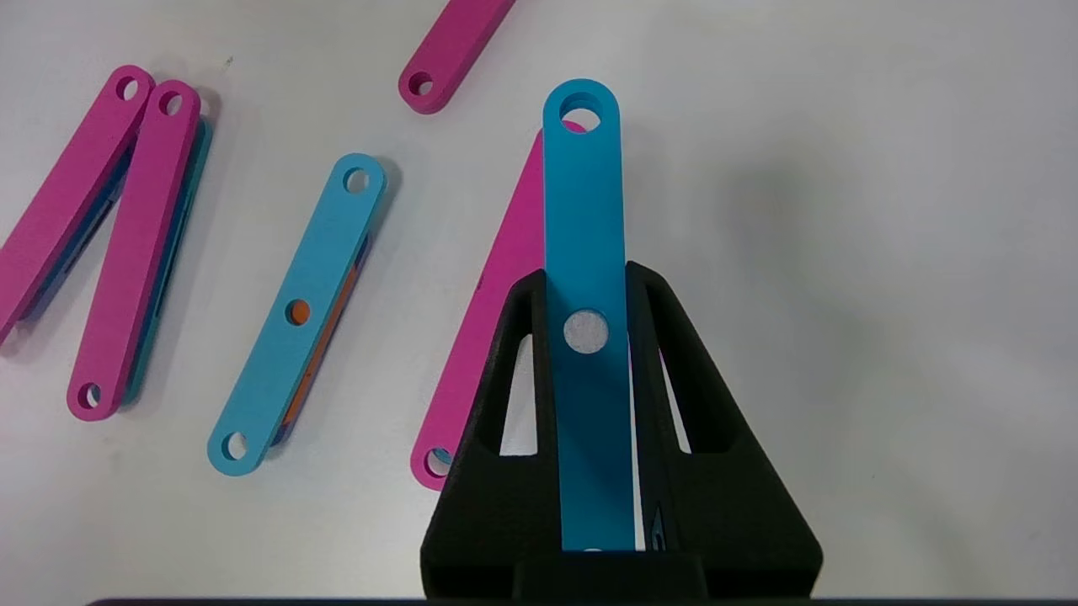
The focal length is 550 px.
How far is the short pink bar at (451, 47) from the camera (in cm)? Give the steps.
Actual size ≈ 1.9 cm
Opposite edges: (429, 32), (473, 62)
Apparent size = sqrt((473 - 429)^2 + (62 - 32)^2) = 53 px
Distance from the camera = focal length * actual size / apparent size = 550 * 1.9 / 53 = 19.7 cm
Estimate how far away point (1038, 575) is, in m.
0.161
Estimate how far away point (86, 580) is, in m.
0.202
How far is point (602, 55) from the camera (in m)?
0.196
